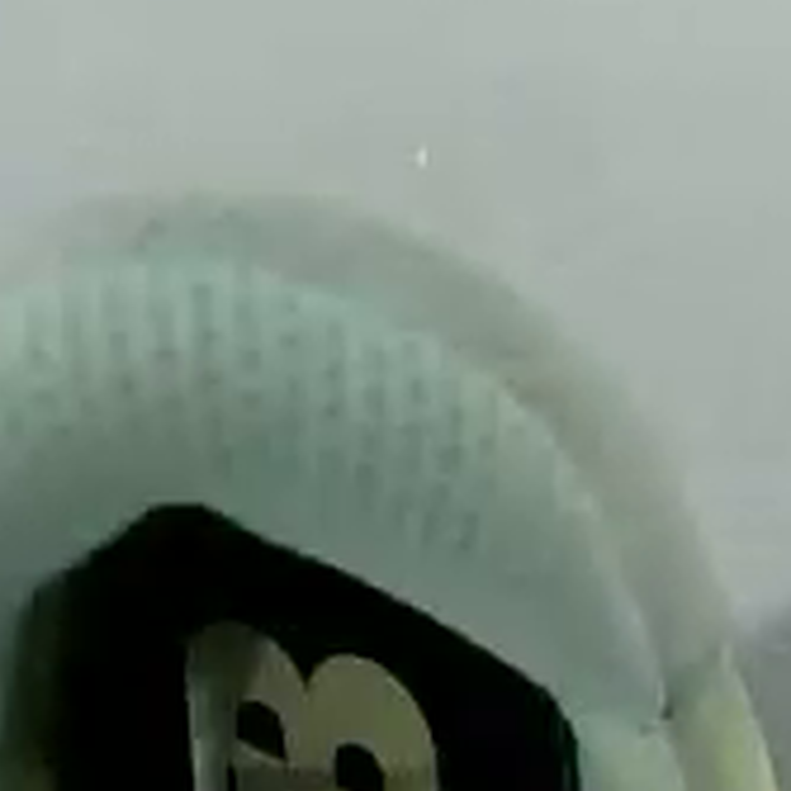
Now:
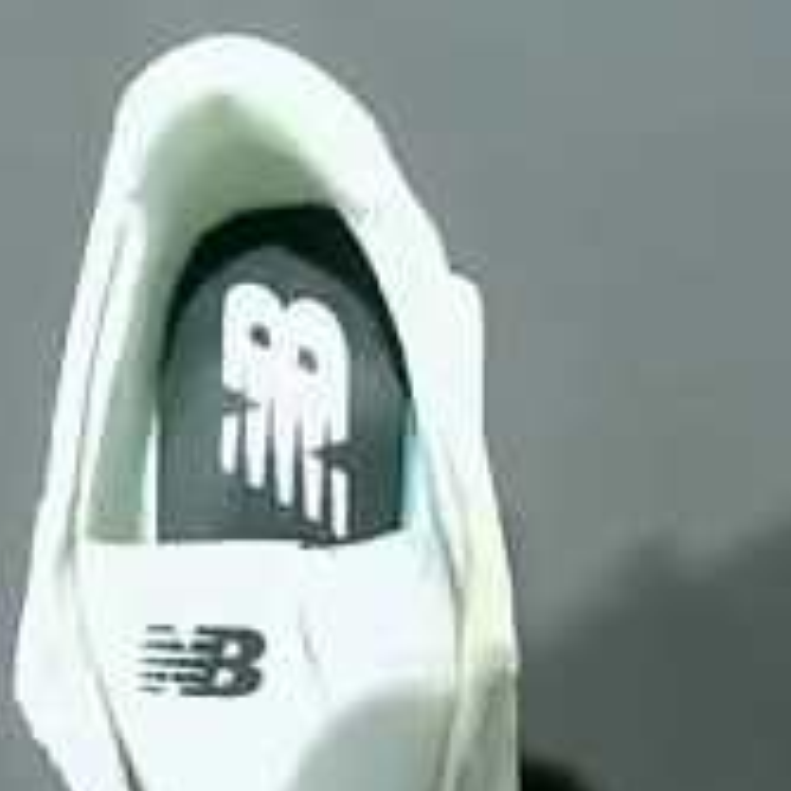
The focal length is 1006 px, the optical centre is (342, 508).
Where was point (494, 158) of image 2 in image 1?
[606, 263]
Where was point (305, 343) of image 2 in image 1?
[350, 738]
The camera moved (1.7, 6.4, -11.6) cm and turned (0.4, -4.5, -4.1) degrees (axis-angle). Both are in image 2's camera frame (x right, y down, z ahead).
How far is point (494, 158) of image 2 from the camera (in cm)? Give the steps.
In image 1: (606, 263)
Lens distortion: too large to triangulate
Depth ≈ 27.8 cm
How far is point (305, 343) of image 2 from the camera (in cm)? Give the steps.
In image 1: (350, 738)
Lens distortion: small
With the camera's turn undone = (350, 738) rotated by (-0.4, 4.5, 4.1) degrees = (412, 749)
Disparity in y = 749 - 343 = 406 px
Pixels from centre = 749 - 508 = 241 px
Depth = (focal length × move down - pixels from centre × move ahead) / disparity = (1006 × 6.4 - 241 × (-11.6)) / 406 = (6438.4 - (-2795.6)) / 406 = 9234 / 406 = 22.7 cm
